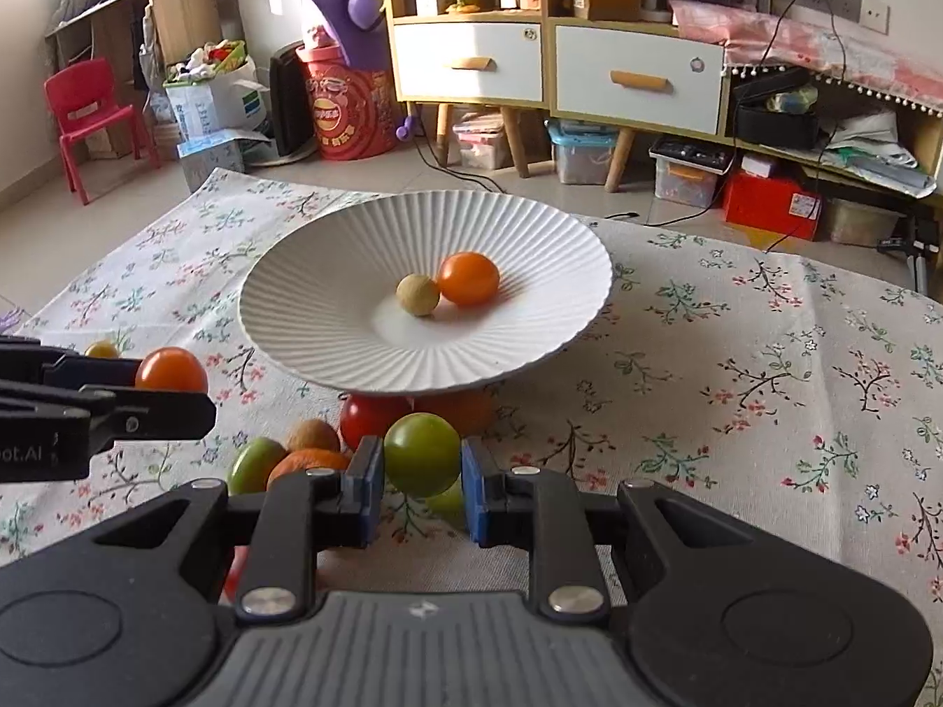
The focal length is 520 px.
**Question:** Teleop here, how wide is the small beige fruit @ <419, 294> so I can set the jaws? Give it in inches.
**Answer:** 1.0 in

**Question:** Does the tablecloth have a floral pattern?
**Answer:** Yes, it does.

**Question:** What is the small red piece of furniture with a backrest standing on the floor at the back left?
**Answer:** A small chair

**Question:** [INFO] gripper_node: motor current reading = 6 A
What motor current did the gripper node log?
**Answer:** The gripper node logged a motor current of 6 A.

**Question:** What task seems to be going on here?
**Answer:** Robot grippers seem to be picking up small fruit-like items and putting them on a plate.

